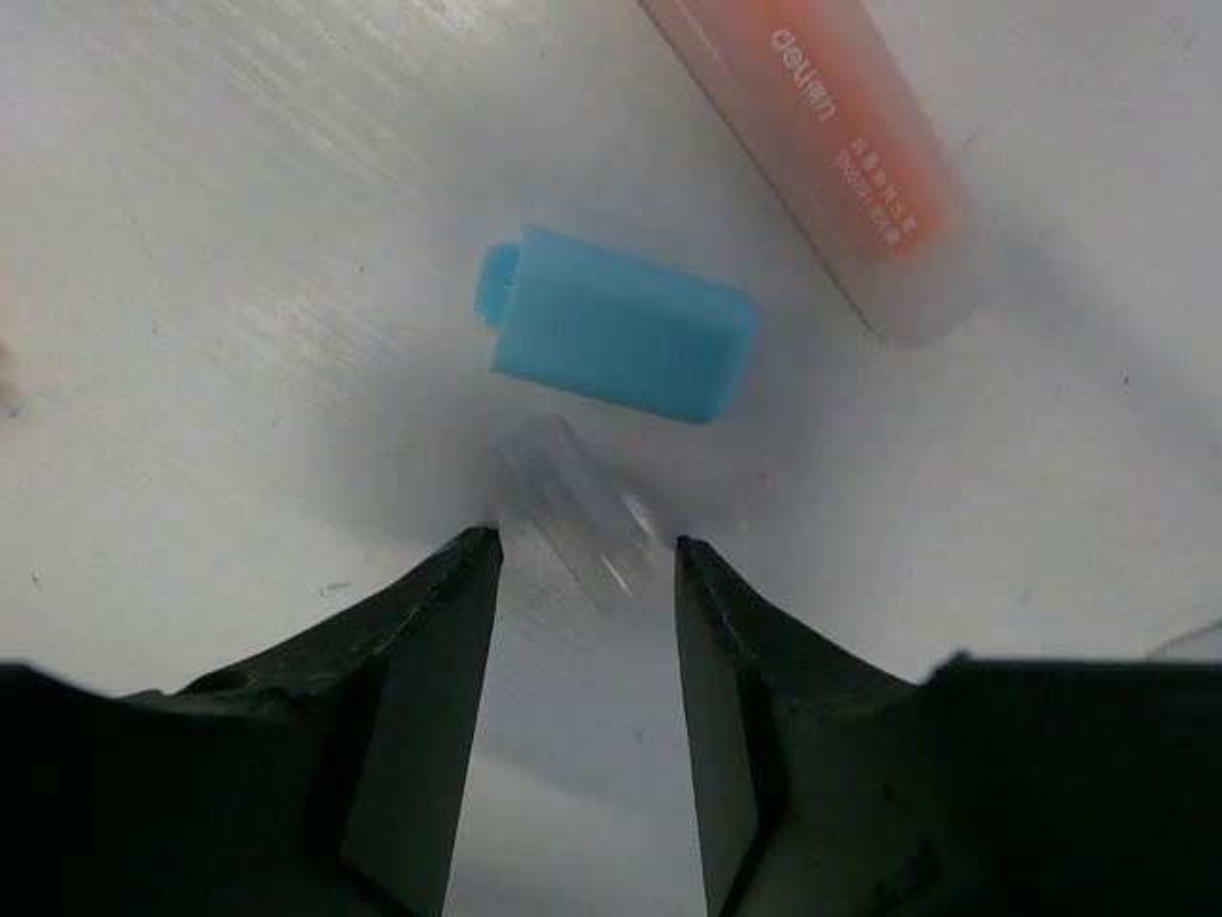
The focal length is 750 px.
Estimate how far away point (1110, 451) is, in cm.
15.2
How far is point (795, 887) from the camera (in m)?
0.064
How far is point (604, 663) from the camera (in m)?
0.167
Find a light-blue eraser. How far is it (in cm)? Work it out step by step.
Location: (600, 323)
Edge pixels: (477, 287), (746, 369)
Size in pixels = √((746 - 477)² + (369 - 287)²) = 281 px
Real size ≈ 4.7 cm
Distance = focal length × real size / size in pixels = 750 × 4.7 / 281 = 12.5 cm
